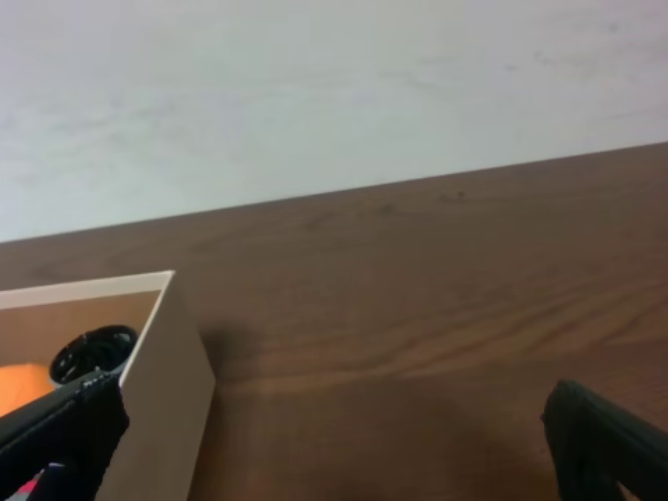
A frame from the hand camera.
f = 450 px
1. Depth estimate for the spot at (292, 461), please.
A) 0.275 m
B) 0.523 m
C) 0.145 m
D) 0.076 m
A
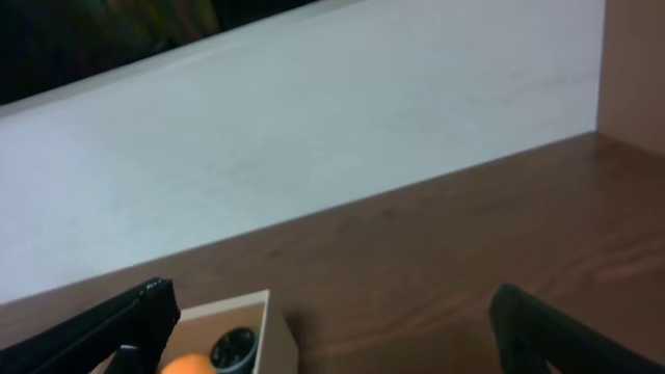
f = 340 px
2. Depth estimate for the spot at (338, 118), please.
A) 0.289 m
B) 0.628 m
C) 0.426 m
B
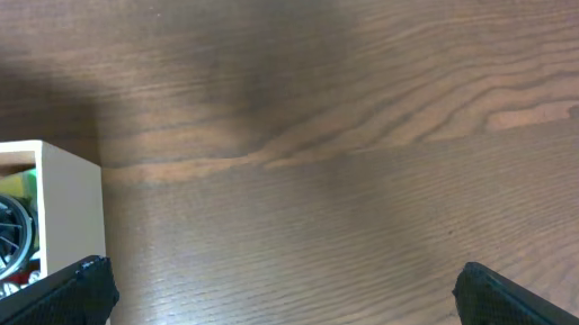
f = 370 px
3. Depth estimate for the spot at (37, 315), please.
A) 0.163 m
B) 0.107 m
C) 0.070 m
C
